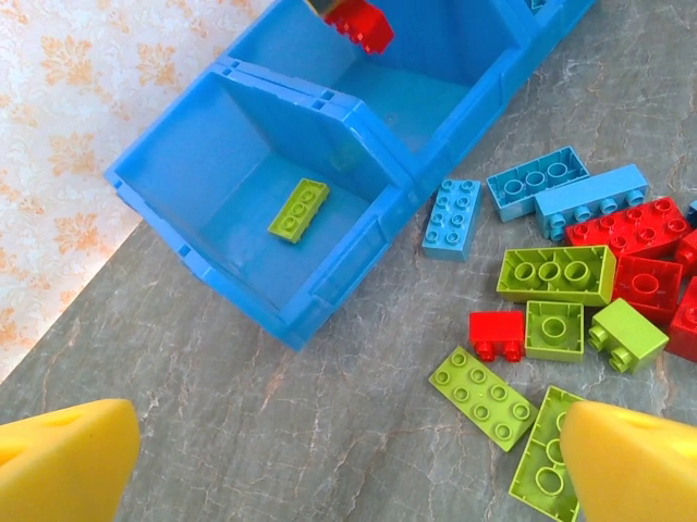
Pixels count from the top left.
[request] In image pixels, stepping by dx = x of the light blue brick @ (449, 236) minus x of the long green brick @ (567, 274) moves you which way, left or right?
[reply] left
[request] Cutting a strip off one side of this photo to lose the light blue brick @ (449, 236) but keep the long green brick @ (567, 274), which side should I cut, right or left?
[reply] left
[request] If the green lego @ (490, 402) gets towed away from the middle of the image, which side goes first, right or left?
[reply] right
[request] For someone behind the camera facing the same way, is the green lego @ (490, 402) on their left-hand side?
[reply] no
